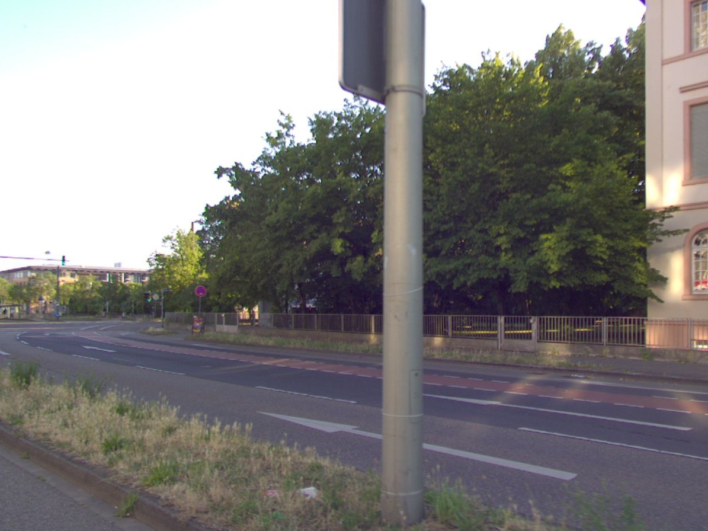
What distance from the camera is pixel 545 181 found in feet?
66.0

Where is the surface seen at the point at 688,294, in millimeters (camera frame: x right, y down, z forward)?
(11049, 908, 18740)

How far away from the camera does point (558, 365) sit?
15.3 meters

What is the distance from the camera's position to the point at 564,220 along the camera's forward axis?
63.5 feet

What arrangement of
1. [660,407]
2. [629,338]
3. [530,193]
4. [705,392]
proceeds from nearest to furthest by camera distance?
1. [660,407]
2. [705,392]
3. [629,338]
4. [530,193]

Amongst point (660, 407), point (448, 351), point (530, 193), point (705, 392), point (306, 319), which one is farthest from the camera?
point (306, 319)

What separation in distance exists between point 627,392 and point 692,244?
1028 cm

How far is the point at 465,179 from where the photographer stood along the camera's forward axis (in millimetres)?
19182

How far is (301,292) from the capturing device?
107 ft

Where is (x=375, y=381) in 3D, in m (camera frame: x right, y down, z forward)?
(0.48, 2.50, 12.99)

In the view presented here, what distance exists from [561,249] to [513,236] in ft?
5.56

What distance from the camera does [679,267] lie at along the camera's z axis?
1904 centimetres

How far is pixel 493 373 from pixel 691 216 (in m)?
9.42

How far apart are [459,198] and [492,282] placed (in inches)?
117

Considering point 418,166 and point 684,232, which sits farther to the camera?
point 684,232

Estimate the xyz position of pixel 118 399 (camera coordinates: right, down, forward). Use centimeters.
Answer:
(-392, 218, 1011)

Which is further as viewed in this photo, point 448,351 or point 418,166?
point 448,351

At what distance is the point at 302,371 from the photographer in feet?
50.1

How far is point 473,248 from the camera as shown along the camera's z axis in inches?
772

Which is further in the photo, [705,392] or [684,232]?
[684,232]

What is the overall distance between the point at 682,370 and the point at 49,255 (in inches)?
2393

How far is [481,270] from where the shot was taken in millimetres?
19469

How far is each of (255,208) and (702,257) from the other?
65.1ft
